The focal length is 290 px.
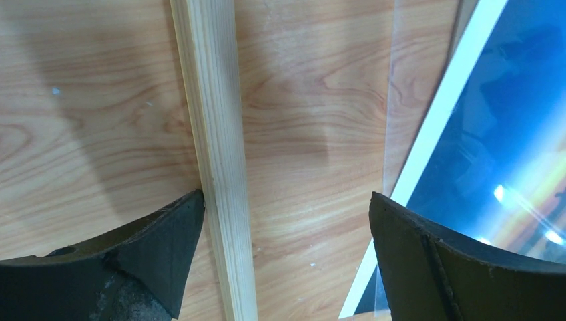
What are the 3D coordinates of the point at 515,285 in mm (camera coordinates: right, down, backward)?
(43, 23, -54)

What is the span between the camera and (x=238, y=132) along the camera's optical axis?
135 mm

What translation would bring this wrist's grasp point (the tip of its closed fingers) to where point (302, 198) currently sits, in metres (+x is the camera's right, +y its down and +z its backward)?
(0.010, 0.004, -0.028)

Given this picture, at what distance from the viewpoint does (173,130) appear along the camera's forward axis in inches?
5.09

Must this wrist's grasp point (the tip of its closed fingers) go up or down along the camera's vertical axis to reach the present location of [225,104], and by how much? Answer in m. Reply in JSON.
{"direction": "up", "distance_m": 0.043}

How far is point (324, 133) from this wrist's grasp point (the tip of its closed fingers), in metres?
0.041

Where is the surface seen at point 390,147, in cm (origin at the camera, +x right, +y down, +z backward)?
(6.4, -1.0, -18.1)

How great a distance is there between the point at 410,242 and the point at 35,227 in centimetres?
16.1

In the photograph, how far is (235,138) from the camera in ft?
0.444

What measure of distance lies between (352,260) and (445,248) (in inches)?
6.40

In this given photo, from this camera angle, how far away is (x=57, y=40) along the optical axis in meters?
0.099

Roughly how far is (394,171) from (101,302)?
6.80 inches

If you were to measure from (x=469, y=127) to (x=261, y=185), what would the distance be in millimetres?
140

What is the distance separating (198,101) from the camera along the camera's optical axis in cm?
11.9

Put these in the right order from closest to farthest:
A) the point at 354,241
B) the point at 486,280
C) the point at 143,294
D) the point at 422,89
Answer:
1. the point at 486,280
2. the point at 143,294
3. the point at 422,89
4. the point at 354,241

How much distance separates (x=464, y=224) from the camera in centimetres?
24.1

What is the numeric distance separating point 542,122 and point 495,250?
0.563 feet

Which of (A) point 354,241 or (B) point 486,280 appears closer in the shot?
(B) point 486,280

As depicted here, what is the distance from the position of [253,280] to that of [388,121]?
0.134 m

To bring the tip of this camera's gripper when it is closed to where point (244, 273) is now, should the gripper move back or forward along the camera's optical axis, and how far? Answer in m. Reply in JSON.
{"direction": "forward", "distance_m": 0.035}

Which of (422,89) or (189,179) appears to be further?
(422,89)

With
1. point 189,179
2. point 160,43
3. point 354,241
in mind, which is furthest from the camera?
point 354,241

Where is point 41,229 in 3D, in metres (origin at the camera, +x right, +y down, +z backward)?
(-0.114, 0.030, -0.131)

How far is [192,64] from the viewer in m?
0.112

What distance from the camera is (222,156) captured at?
0.135 meters

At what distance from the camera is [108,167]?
0.419 ft

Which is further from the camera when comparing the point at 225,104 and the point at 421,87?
the point at 421,87
